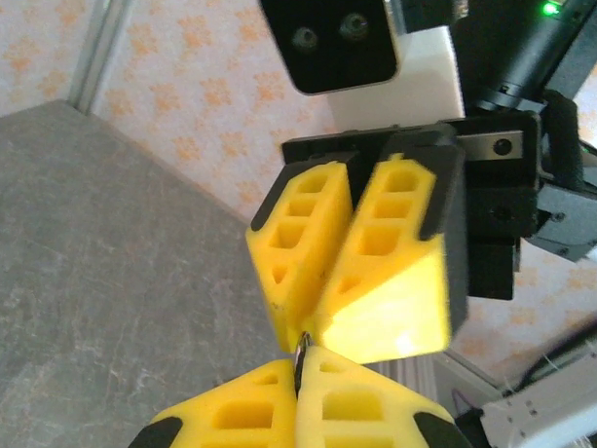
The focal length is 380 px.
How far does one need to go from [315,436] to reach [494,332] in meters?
0.838

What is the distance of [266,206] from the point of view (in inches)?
5.15

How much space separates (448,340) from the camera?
0.101 m

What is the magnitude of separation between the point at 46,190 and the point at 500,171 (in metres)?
0.547

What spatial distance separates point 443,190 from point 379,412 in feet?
0.205

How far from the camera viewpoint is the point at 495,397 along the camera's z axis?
783 mm

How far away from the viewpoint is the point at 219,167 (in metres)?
0.713

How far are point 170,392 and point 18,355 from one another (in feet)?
0.495

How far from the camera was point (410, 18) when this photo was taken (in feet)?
0.407

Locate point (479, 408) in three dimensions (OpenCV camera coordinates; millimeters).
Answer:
(230, 234, 482)

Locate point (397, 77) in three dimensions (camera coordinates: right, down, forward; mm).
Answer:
(37, -55, 145)

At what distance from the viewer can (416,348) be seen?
0.099m

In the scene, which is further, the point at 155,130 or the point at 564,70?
the point at 155,130

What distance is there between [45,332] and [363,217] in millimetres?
404

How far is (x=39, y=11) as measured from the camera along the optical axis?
49.5 cm

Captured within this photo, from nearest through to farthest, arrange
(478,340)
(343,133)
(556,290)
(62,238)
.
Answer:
(343,133) < (62,238) < (556,290) < (478,340)

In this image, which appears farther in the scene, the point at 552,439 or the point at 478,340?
the point at 478,340

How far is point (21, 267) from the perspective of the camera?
1.355 ft

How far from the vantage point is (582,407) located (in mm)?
383

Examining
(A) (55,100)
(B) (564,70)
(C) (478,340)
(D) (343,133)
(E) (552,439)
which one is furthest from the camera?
(C) (478,340)

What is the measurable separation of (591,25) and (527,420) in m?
0.413

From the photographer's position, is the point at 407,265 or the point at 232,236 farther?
the point at 232,236

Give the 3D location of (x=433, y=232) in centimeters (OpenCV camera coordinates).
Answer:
(3.4, 0.2, 9.6)
